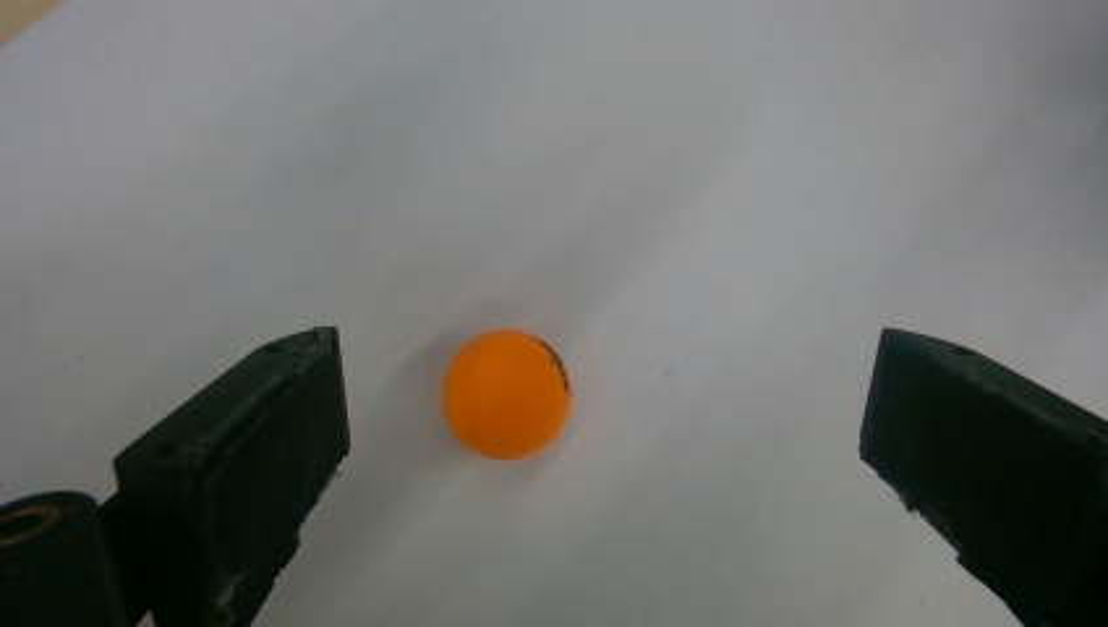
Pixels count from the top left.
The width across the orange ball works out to 3.8 cm.
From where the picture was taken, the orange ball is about 16.6 cm away.
